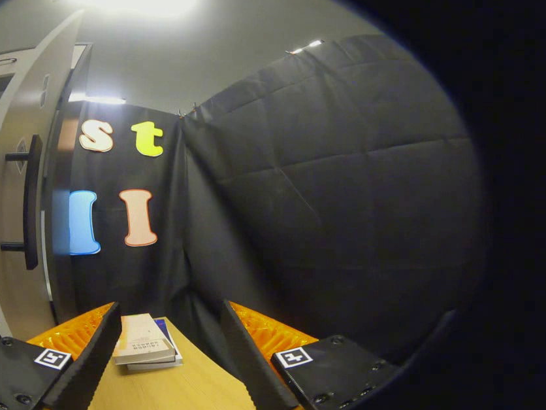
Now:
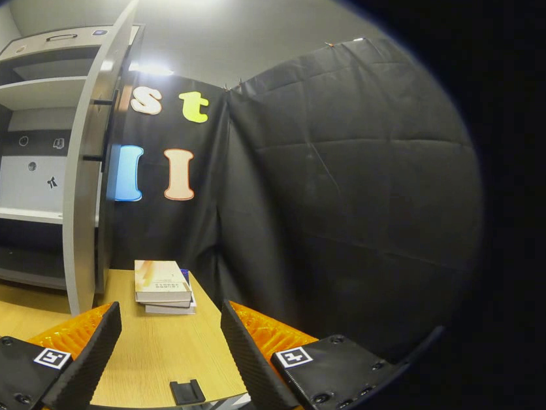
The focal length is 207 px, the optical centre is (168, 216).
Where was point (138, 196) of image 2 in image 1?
[96, 248]
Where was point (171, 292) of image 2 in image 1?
[152, 352]
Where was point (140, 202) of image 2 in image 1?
[99, 254]
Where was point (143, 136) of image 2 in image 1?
[95, 178]
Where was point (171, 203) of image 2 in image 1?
[133, 250]
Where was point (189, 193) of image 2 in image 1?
[151, 237]
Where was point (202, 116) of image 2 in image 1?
[157, 148]
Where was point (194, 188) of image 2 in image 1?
[156, 231]
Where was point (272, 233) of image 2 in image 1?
[248, 268]
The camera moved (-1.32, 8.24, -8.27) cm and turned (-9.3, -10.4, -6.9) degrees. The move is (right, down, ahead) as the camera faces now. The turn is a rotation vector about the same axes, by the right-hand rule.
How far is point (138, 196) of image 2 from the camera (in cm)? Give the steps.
Same point in image 1: (96, 248)
Lens distortion: too large to triangulate
Depth ≈ 95.5 cm
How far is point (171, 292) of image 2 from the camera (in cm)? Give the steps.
Same point in image 1: (152, 352)
Lens distortion: too large to triangulate
Depth ≈ 61.3 cm
